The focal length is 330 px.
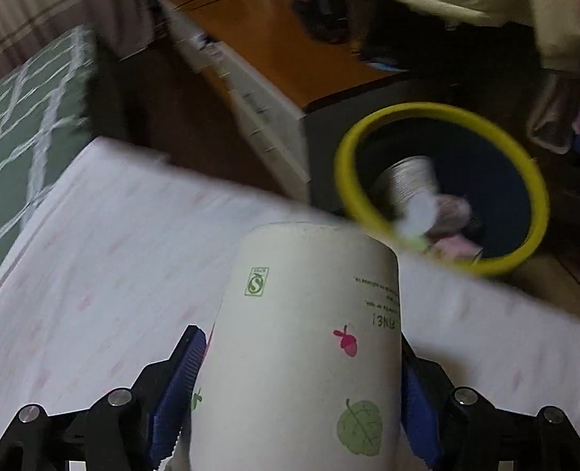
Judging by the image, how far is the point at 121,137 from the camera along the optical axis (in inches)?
40.37

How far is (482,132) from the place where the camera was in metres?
0.355

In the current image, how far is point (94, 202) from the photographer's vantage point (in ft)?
0.812

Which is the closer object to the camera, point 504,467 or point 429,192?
point 504,467

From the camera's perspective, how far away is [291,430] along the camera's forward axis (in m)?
0.068

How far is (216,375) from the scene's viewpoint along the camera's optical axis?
85mm

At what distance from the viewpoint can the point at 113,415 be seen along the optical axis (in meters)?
0.062

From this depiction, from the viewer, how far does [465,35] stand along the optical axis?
1.238 ft

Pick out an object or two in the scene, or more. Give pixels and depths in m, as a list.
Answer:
- white paper cup (306,380): 0.076 m
- white tablecloth (76,284): 0.217 m

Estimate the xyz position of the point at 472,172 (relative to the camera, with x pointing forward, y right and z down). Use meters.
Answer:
(0.401, 0.253, -0.090)

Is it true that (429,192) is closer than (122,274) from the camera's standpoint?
No

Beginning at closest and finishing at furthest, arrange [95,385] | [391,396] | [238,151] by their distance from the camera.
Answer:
[391,396] < [95,385] < [238,151]

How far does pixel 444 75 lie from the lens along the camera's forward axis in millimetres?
460

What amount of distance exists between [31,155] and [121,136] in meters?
0.466

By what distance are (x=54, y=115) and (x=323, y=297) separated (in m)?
0.963

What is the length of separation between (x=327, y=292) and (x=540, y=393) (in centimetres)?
18.3

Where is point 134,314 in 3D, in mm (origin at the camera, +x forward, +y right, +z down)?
(207, -109, 54)

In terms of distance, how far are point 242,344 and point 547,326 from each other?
0.212m
